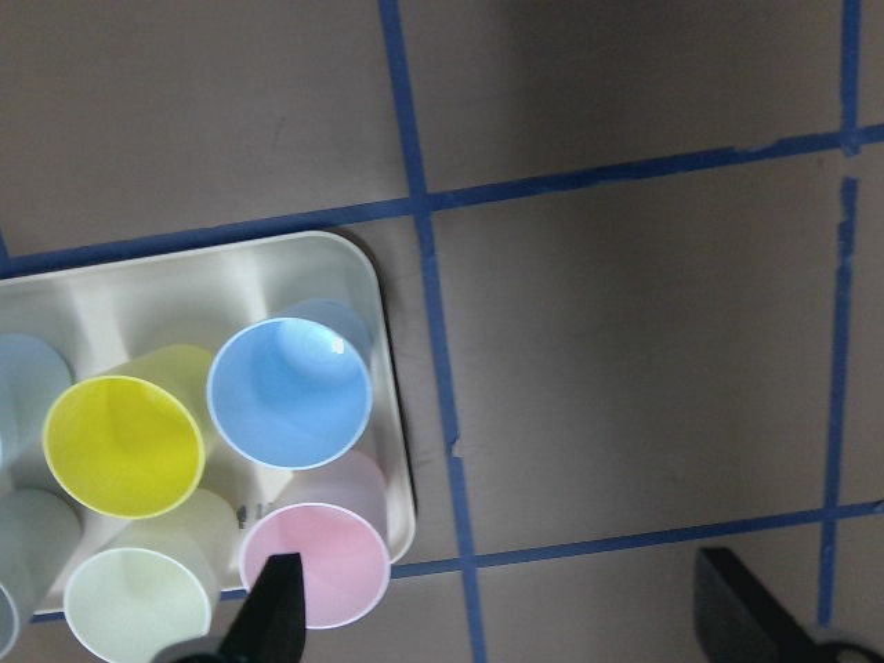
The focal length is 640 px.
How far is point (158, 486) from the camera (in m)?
0.329
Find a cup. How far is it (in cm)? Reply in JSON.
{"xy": [127, 434], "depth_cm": 34.7}
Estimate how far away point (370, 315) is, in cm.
37.0
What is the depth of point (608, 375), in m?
0.390
